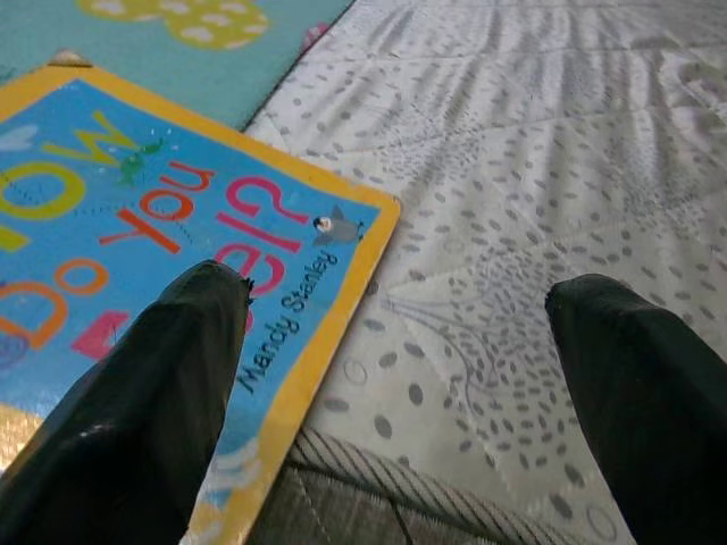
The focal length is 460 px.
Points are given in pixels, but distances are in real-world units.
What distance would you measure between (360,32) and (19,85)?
23.5 cm

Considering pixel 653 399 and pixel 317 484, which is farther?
pixel 317 484

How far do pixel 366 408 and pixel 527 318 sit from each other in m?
0.085

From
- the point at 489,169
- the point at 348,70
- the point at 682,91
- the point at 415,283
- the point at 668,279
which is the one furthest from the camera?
the point at 682,91

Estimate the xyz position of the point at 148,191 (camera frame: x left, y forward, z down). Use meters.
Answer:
(0.088, 0.187, -0.032)

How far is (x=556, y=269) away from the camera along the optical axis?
8.81 inches

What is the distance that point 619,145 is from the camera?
31.8 cm

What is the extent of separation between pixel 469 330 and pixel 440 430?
0.046 m

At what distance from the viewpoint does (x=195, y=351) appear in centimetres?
6.8

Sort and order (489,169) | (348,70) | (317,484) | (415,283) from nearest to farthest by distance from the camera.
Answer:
(317,484)
(415,283)
(489,169)
(348,70)

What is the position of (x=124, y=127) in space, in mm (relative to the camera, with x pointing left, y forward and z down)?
(108, 206, -64)

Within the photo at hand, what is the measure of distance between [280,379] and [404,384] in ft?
0.154

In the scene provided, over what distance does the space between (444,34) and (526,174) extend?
181 mm

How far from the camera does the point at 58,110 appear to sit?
0.201 metres

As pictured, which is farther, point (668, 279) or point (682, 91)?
point (682, 91)

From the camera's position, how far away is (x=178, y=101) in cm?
24.7

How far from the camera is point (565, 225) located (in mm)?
248

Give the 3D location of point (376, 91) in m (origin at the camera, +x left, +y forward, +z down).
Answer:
(-0.008, 0.300, -0.117)

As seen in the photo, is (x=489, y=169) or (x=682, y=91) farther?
(x=682, y=91)

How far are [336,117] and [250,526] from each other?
21.8 centimetres

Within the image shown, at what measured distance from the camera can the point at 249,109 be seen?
0.257m

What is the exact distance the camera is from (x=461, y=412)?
0.543 ft

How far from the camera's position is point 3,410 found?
0.406ft
